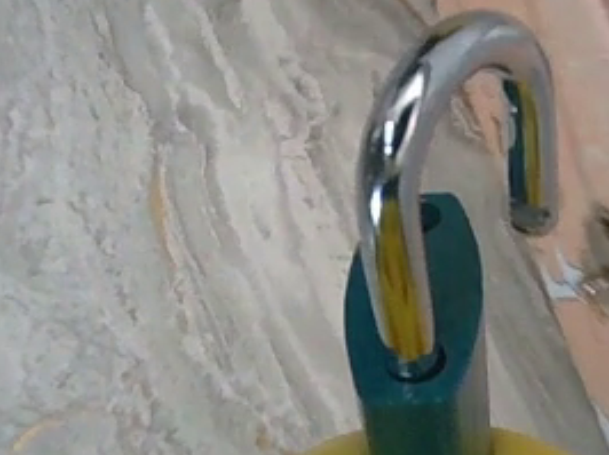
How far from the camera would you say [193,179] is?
21.1 cm

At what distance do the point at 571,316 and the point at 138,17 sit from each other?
0.403 ft

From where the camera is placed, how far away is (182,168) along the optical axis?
211mm

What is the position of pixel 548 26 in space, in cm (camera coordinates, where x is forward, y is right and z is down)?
(13.9, 3.9, -3.2)

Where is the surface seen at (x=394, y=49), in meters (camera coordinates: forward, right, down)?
(0.217, 0.022, -0.044)

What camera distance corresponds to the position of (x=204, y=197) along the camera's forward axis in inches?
8.31

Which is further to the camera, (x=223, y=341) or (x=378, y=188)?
(x=223, y=341)

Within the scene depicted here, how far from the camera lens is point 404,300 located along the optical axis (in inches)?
2.73

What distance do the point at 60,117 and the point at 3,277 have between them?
38mm

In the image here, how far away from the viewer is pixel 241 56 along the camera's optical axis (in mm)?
215

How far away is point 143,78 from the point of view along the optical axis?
0.213 metres

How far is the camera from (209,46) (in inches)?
8.44

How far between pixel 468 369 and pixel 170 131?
15.0 cm

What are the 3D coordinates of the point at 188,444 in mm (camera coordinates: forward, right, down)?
(206, -25, 47)

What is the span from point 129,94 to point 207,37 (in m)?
0.023

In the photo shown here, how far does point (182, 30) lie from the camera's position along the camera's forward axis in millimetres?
214

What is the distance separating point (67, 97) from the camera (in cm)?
21.2

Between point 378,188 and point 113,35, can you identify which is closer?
point 378,188
